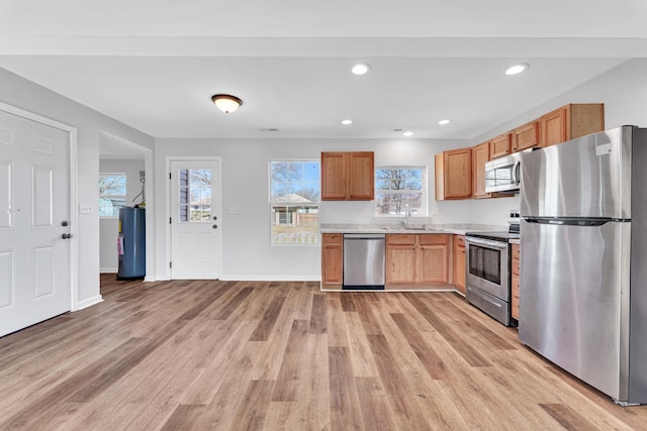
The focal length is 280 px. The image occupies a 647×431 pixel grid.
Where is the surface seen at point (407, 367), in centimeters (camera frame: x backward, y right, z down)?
(-208, 64, 115)

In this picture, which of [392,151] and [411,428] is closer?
[411,428]

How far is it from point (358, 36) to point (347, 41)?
82mm

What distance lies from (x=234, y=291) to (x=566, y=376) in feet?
12.5

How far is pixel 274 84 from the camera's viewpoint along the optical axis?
280cm

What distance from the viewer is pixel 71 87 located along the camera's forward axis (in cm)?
290

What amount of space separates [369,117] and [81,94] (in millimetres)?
3408

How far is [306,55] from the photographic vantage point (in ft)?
6.63

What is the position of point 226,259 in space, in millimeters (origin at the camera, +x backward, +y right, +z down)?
(-4852, -1701, 784)

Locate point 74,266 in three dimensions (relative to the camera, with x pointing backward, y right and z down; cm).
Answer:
(-324, -294, 61)

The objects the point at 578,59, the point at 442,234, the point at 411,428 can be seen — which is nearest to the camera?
the point at 411,428

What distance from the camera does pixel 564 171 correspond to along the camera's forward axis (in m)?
2.04

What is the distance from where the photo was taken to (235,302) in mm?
3635

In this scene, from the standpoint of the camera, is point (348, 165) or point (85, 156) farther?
point (348, 165)

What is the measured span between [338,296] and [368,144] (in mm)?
2644

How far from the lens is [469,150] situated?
4.30 meters

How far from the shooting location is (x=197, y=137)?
4.84m

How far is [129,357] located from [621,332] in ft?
11.4

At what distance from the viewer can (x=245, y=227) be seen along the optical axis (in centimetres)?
487

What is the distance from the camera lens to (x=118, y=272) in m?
4.82

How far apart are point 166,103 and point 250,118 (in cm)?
102

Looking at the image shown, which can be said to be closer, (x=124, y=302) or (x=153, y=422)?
(x=153, y=422)

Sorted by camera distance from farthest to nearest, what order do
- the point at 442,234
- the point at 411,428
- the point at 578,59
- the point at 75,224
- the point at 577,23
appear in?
the point at 442,234 → the point at 75,224 → the point at 578,59 → the point at 577,23 → the point at 411,428
